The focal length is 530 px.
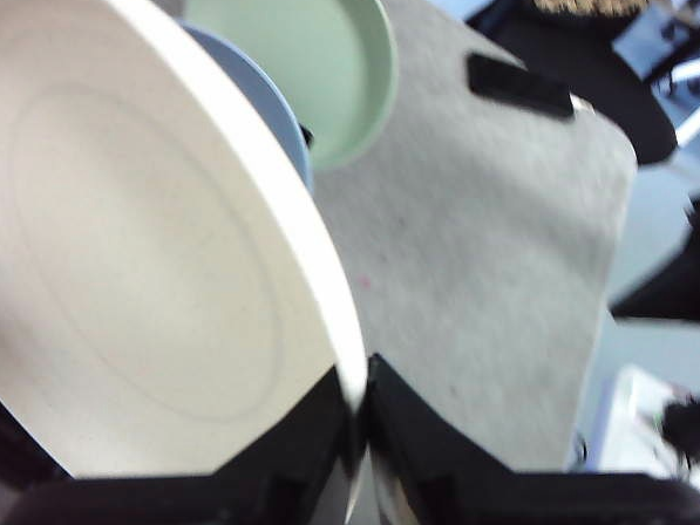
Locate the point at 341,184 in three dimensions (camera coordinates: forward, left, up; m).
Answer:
(0.561, 0.009, 0.082)

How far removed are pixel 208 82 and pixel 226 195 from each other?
0.04 m

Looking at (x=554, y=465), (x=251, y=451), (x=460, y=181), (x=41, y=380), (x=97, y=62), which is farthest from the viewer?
(x=460, y=181)

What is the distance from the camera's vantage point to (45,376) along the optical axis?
0.633 ft

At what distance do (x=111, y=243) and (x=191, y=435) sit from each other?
0.07 metres

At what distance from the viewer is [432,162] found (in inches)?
24.37

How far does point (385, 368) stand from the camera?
120 mm

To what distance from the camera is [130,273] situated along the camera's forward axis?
0.15 m

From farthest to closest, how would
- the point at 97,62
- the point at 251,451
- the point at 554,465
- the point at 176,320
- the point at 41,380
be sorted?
1. the point at 554,465
2. the point at 41,380
3. the point at 176,320
4. the point at 97,62
5. the point at 251,451

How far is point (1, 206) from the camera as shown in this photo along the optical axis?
0.542 ft

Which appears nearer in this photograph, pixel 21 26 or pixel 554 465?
pixel 21 26

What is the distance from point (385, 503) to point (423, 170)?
1.757ft

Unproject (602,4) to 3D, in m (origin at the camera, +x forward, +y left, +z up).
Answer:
(1.446, -0.686, 0.705)

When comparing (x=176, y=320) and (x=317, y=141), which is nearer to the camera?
(x=176, y=320)

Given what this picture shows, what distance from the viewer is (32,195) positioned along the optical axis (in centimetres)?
15.8

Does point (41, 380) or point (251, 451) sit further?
point (41, 380)

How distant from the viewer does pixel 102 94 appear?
0.13 meters

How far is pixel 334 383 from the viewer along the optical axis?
11.1cm

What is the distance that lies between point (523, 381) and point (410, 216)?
0.20 m

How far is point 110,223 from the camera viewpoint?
150mm

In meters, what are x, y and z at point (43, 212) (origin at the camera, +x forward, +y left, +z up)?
(0.159, 0.090, 0.015)

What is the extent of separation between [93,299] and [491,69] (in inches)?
26.73

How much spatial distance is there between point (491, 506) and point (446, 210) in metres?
0.55
